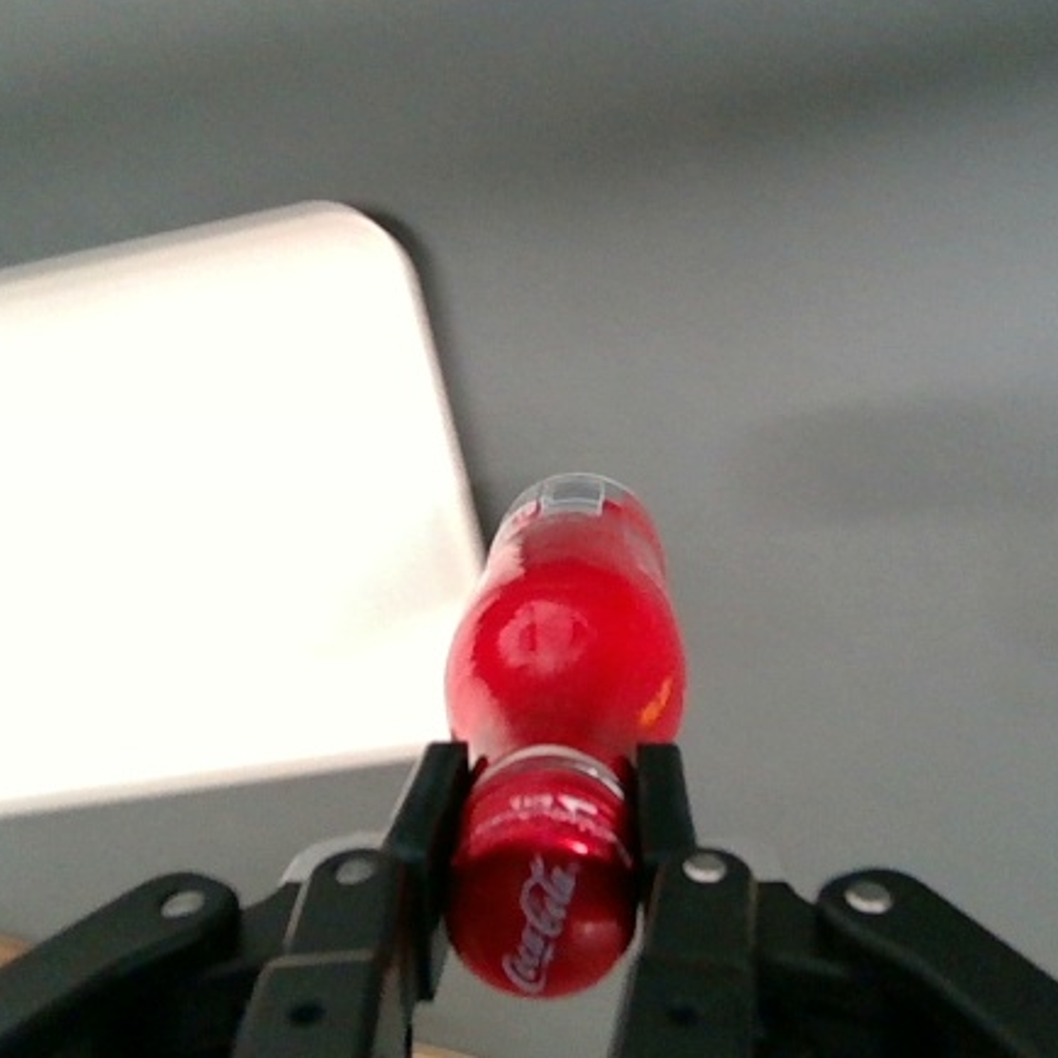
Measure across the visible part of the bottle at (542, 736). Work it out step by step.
Actual size: about 3.9 cm
Endpoints: (454, 736), (671, 736)
Apparent size = 671 - 454 = 217 px
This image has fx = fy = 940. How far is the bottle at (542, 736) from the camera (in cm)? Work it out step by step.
Depth = focal length * actual size / apparent size = 940 * 3.9 / 217 = 16.9 cm
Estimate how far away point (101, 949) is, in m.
0.094
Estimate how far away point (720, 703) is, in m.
0.463
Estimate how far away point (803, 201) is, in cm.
40.1
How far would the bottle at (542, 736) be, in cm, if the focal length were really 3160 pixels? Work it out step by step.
Depth = focal length * actual size / apparent size = 3160 * 3.9 / 217 = 56.8 cm
